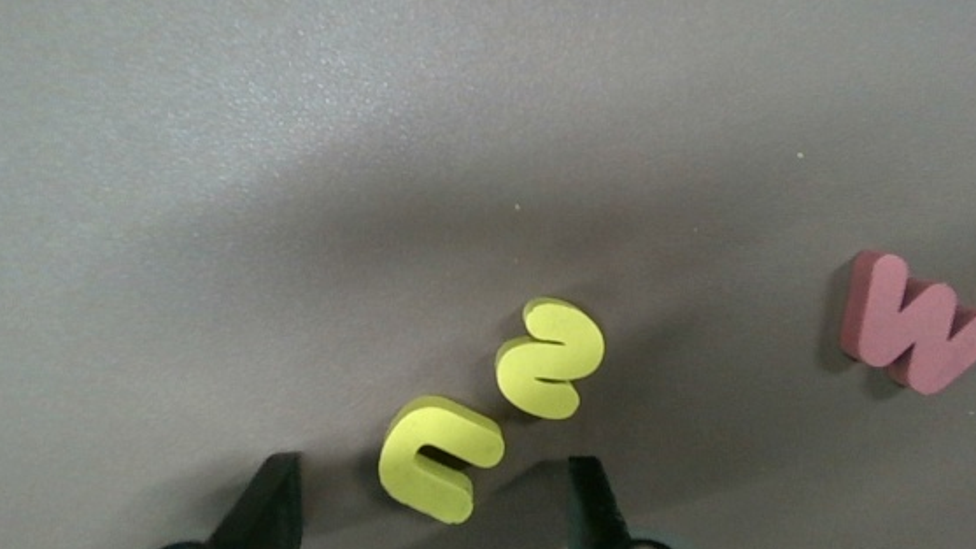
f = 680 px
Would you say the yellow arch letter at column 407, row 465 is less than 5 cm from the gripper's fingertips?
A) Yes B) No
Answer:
A
